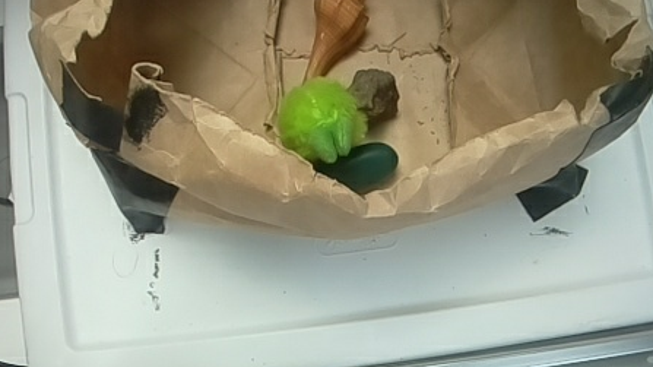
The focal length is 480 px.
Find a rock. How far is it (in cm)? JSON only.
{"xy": [376, 92], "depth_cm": 27.0}
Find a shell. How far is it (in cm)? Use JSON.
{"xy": [339, 15], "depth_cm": 27.3}
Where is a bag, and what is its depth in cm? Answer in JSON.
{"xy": [216, 167], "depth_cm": 16.2}
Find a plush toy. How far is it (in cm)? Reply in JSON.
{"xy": [322, 117], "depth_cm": 23.3}
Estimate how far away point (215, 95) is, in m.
0.292
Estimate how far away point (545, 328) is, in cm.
28.5
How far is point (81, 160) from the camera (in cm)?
29.8
